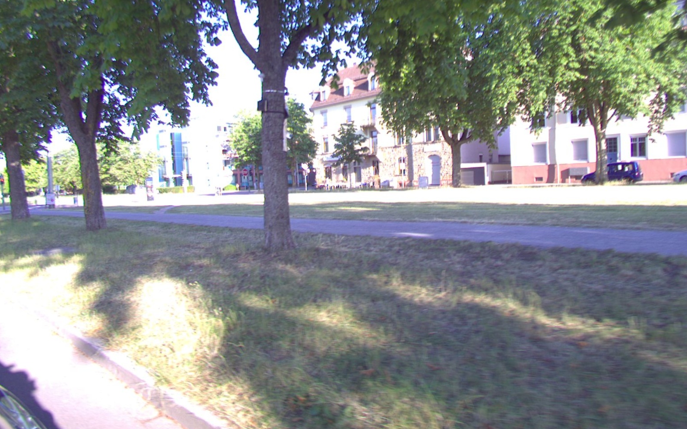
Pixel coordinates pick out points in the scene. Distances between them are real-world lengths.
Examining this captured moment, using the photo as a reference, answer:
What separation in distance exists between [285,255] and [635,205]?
1283cm

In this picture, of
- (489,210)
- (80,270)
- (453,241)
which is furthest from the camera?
(489,210)

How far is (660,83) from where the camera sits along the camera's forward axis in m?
21.3

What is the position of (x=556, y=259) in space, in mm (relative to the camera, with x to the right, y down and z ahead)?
(2847, 581, 5819)

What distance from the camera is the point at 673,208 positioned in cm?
1246

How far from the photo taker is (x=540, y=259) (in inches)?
233

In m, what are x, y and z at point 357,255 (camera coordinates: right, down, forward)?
(0.23, 0.63, 7.07)

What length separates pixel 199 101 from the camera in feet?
31.8

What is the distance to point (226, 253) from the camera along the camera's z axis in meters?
8.60

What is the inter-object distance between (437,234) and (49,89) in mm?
12739

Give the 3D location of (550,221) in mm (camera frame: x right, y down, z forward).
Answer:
(4975, 162, 10387)

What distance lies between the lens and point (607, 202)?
53.4 ft

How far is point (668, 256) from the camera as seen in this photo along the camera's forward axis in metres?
5.49

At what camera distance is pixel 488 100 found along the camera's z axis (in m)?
24.9

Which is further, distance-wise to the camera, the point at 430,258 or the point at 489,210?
the point at 489,210

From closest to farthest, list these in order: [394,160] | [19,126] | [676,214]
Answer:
[676,214] < [19,126] < [394,160]

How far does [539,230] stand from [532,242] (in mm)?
1678

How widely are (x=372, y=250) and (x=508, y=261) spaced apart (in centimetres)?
234

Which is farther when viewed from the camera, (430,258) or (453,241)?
(453,241)

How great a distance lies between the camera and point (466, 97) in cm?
1014

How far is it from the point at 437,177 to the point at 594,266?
45.0 meters

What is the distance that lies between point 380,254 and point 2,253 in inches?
367

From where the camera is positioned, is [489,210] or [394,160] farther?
[394,160]
